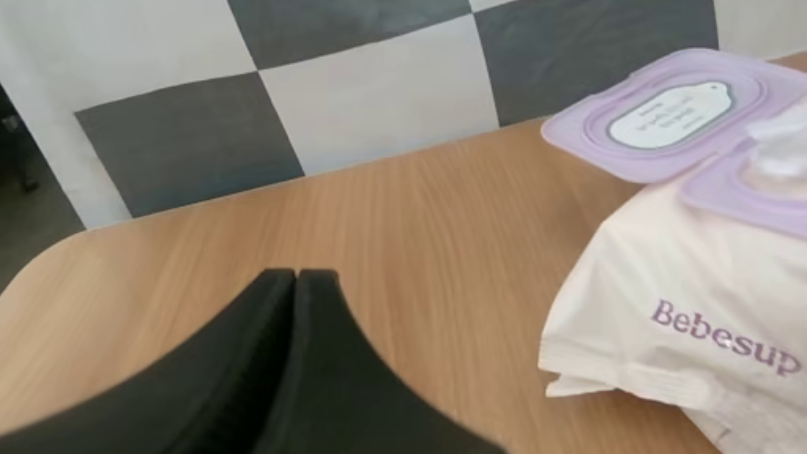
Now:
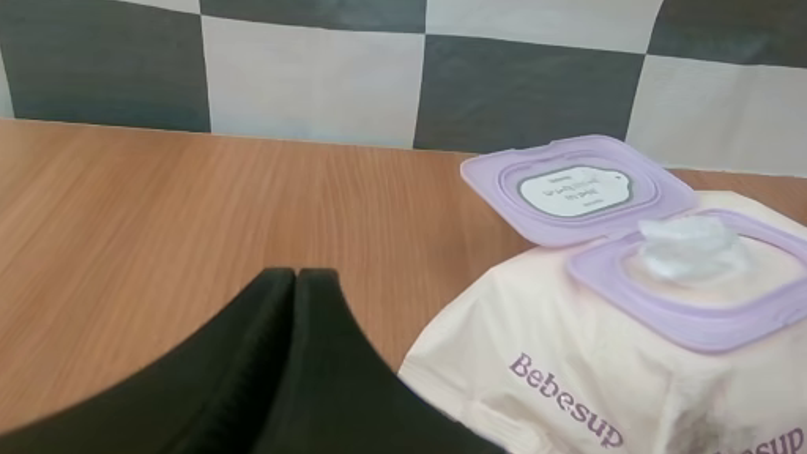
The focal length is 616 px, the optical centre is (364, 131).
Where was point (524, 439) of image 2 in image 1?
[692, 389]
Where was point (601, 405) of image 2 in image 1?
[763, 333]
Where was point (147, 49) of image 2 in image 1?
[223, 119]
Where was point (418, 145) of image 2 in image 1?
[504, 123]
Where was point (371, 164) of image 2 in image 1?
[463, 156]
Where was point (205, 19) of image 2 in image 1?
[263, 73]
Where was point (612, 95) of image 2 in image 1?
[687, 5]
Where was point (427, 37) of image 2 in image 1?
[476, 15]
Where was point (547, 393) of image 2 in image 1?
[700, 334]
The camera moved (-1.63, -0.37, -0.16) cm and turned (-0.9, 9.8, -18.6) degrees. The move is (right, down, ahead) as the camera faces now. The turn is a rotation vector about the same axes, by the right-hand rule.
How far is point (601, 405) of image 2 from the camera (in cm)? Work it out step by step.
Match in image 1: (763, 333)
Lens distortion: small
With the camera's turn undone = (763, 333) rotated by (0.9, -9.8, 18.6) degrees = (553, 398)
Disparity in x = 553 - 601 = -48 px
Pixels from centre = 553 - 364 = 189 px
Depth = (focal length · move right - pixels from centre · move ahead) / disparity = (616 · (-1.63) - 189 · (-0.16)) / (-48) = (-1004.08 - (-30.24)) / (-48) = -973.84 / (-48) = 20.3 cm
